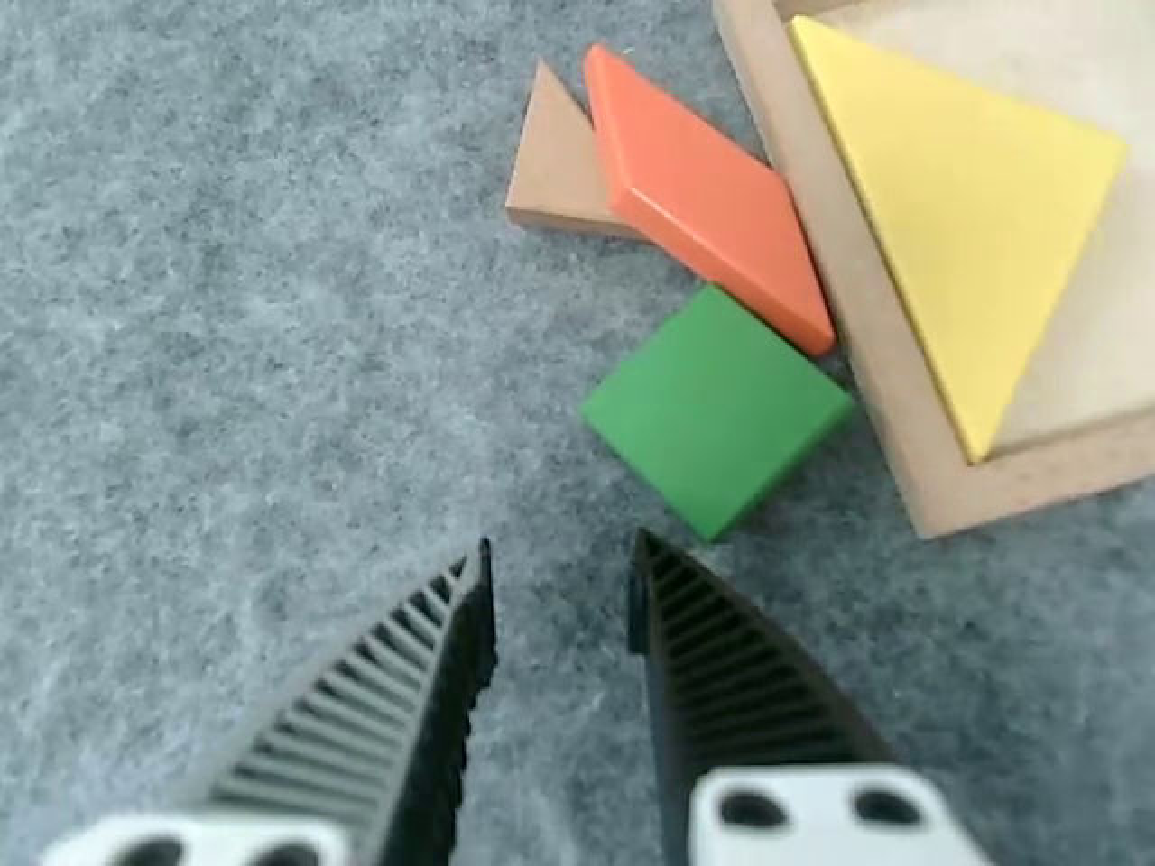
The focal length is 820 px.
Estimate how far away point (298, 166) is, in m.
0.174
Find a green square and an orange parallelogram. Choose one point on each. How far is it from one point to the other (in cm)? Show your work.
Green square: at (719, 410), depth ≈ 13.5 cm
Orange parallelogram: at (702, 195), depth ≈ 14.6 cm
Offset across the image ≈ 3.8 cm
Depth offset = 14.6 - 13.5 = 1.1 cm
Distance = √(offset across the image² + depth offset²) = √(3.8² + 1.1²) = 4.0 cm
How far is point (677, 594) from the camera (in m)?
0.112
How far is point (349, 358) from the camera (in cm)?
16.2
